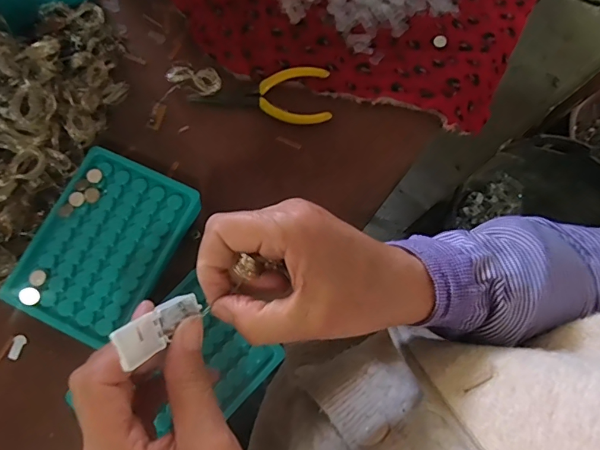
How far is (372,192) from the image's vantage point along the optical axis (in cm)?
36.5

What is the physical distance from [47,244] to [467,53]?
0.394 metres

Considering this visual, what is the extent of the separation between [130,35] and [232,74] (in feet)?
0.355

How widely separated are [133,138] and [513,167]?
3.211 ft

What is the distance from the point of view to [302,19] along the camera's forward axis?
409 millimetres

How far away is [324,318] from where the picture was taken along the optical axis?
0.227m

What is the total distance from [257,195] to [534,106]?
43.9 cm

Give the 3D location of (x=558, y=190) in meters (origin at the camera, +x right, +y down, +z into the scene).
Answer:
(0.614, -0.082, 1.104)

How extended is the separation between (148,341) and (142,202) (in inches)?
5.86

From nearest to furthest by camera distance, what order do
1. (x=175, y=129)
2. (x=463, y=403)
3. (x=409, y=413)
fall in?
1. (x=463, y=403)
2. (x=409, y=413)
3. (x=175, y=129)

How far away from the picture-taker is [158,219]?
32.5 cm

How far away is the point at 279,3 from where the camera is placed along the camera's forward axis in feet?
1.348

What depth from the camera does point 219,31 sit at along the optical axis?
1.283 feet

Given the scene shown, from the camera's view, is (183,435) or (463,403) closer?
(183,435)

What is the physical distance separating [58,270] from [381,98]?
0.984ft

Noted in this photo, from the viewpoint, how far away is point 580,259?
301mm

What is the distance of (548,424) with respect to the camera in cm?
21.2

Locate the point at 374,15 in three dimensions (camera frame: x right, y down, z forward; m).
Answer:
(0.069, -0.197, 0.420)

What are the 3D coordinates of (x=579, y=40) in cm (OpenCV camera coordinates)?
(30.2, -20.1, 50.3)

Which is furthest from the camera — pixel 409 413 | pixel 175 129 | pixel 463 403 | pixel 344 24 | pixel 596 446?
pixel 344 24

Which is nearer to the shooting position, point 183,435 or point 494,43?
point 183,435

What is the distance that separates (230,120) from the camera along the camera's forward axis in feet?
1.233

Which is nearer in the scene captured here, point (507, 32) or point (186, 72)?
point (186, 72)
